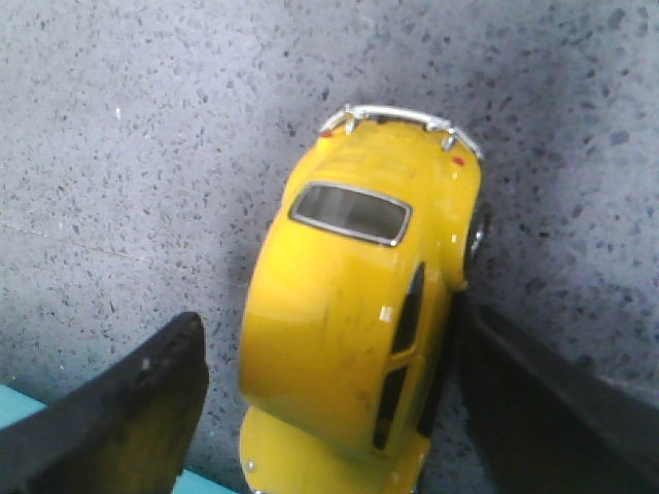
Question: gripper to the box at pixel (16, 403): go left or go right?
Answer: left

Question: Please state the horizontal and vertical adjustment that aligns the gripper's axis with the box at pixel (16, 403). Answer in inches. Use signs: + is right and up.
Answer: -4.8, -2.6

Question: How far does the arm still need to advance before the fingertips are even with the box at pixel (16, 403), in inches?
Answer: 2.7

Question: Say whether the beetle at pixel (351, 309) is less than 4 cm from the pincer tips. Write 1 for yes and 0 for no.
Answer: 1

